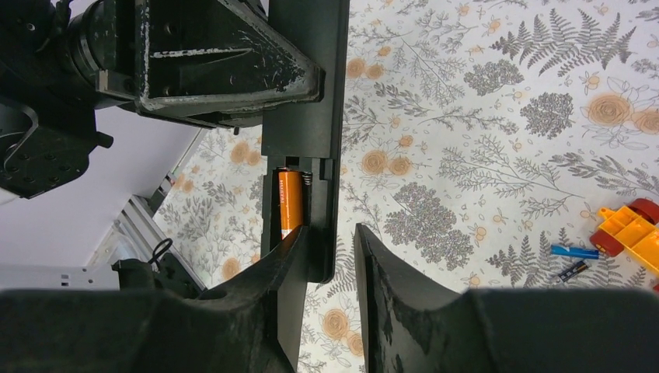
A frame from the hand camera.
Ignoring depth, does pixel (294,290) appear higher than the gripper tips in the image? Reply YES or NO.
NO
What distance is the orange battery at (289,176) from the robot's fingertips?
~1.2 inches
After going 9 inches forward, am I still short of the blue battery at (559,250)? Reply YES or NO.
NO
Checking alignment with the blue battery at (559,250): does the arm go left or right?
Right
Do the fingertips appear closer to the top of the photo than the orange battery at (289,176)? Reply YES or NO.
NO
